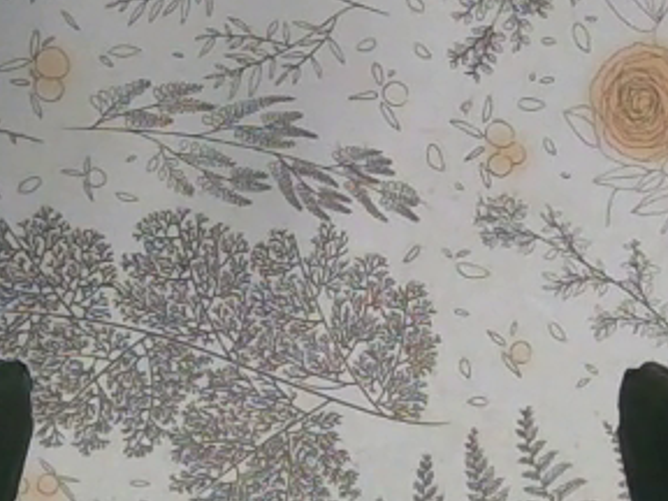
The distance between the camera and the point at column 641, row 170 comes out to 0.33 m.
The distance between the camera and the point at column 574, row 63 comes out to 0.33 m.
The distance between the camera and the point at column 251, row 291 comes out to 0.32 m.
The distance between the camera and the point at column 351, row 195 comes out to 0.32 m.
